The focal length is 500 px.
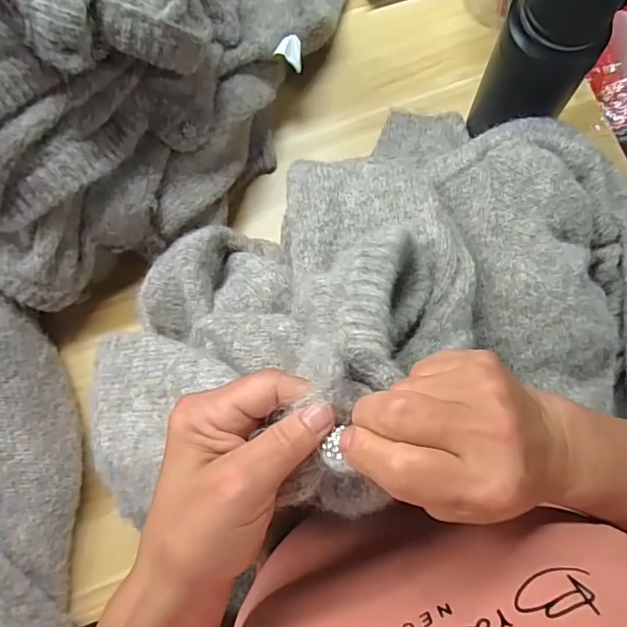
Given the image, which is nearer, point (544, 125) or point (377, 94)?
point (544, 125)

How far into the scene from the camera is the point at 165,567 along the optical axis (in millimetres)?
204

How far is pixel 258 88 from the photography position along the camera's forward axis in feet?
1.752

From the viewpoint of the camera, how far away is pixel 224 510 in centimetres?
19.7

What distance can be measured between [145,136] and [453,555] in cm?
44.1

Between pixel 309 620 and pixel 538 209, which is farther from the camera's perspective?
pixel 538 209

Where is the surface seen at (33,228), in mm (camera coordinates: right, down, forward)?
(-249, -76, 486)

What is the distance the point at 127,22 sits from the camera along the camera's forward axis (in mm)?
406

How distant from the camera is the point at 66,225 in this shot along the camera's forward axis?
0.490m

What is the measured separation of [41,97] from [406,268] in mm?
327

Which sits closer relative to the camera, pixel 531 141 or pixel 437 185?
pixel 531 141

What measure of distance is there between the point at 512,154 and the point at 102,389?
0.389 m

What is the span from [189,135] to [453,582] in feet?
1.441

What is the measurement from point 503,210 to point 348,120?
0.265 metres

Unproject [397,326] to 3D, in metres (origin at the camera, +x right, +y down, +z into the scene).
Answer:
(0.064, 0.010, 0.361)

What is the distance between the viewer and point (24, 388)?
1.623ft

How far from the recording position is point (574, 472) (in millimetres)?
226

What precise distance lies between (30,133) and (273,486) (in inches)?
14.84

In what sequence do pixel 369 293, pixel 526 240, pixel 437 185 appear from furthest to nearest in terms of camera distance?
pixel 437 185 > pixel 526 240 > pixel 369 293

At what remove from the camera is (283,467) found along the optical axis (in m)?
0.210

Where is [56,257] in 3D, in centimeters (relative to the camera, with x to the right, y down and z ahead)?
(-23.3, -5.0, 49.1)

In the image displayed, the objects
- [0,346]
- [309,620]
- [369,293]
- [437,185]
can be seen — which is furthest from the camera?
[0,346]

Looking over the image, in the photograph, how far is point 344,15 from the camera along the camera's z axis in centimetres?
61.2
